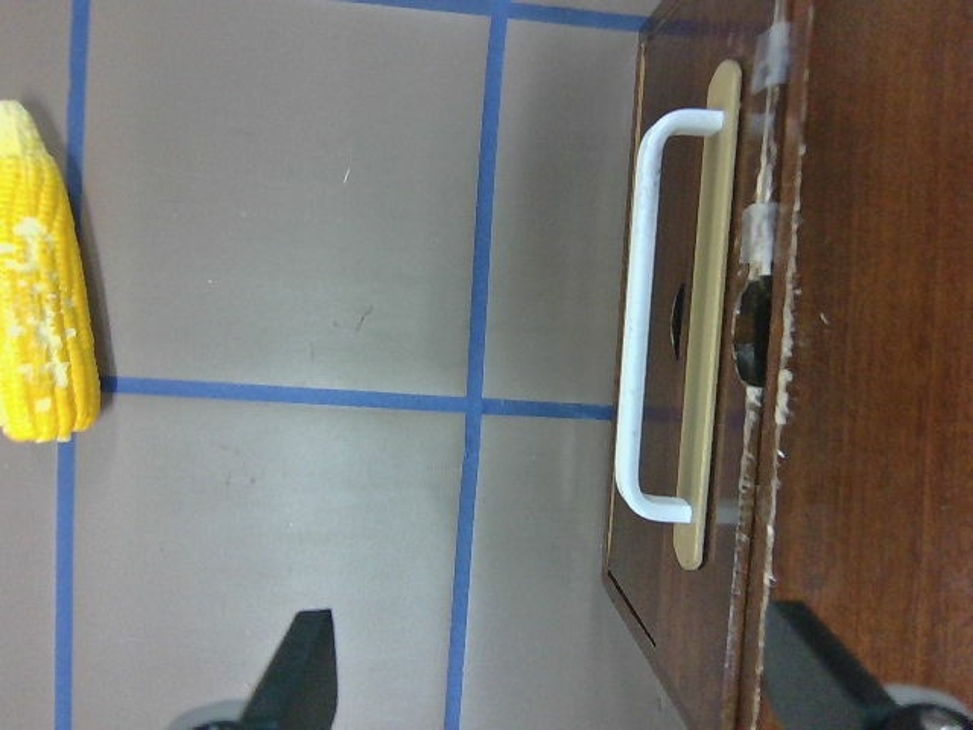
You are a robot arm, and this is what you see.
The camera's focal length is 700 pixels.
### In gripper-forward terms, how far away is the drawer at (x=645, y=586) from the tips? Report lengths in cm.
19.6 cm.

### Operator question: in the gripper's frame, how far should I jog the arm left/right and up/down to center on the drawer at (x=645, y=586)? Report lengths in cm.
Right 6.6 cm, down 7.8 cm.

